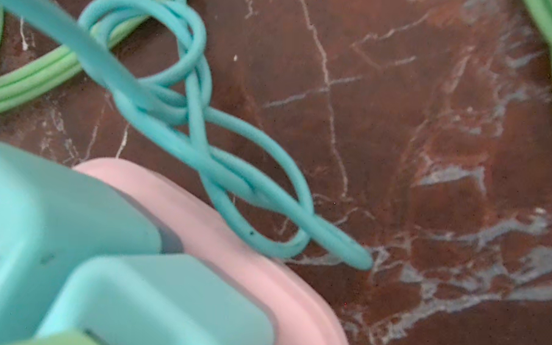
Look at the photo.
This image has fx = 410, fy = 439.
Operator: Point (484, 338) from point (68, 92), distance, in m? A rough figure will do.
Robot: 0.15
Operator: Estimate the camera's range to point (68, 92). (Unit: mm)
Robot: 152
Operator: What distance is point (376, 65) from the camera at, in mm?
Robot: 130
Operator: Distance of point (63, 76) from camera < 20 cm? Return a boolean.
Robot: true
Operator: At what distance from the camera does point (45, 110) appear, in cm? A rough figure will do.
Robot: 15
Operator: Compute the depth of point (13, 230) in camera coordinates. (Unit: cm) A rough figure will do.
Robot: 5
